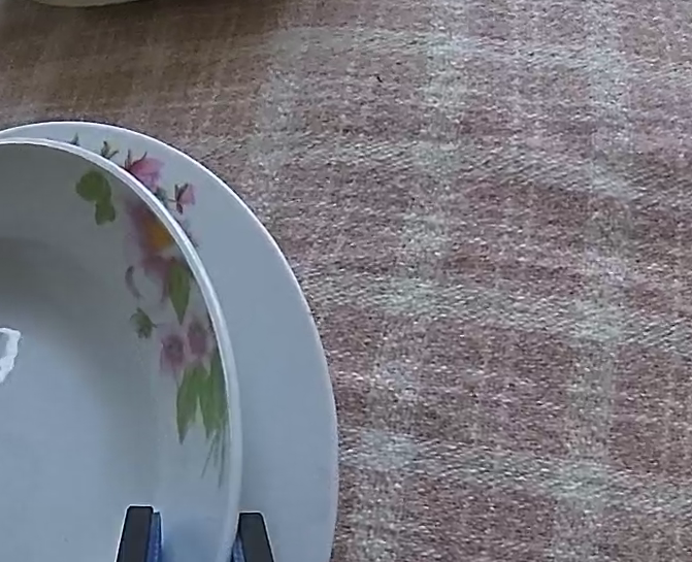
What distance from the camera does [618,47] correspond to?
0.572 ft

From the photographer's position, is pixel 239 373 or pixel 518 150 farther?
pixel 518 150

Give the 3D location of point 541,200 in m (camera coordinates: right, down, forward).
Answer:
(0.053, -0.022, 0.163)

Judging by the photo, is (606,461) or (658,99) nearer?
(606,461)

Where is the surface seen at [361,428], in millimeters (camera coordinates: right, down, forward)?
(4, 35, 151)

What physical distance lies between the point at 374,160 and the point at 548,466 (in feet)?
0.298

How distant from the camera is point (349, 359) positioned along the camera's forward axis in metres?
0.157

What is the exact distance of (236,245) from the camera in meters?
0.143

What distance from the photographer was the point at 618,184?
16.1cm

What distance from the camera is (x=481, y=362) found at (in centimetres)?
15.2

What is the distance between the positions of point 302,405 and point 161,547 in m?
0.040

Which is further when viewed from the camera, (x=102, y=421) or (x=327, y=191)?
(x=327, y=191)

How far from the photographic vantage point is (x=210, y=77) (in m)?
0.194

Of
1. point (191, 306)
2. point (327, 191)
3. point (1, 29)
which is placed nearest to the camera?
point (191, 306)

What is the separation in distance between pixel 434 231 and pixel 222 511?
91 mm

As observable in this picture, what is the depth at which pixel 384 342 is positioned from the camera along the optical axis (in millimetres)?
158

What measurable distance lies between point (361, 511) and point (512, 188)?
9.1 cm

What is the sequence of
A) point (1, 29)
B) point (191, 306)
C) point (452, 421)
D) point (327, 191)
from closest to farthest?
point (191, 306) < point (452, 421) < point (327, 191) < point (1, 29)

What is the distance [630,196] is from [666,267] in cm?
2.1

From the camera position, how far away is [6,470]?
0.147 meters

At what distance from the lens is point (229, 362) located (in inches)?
4.62

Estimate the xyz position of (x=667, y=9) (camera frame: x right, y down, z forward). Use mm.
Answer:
(110, -90, 176)

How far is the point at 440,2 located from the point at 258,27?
6.0 cm
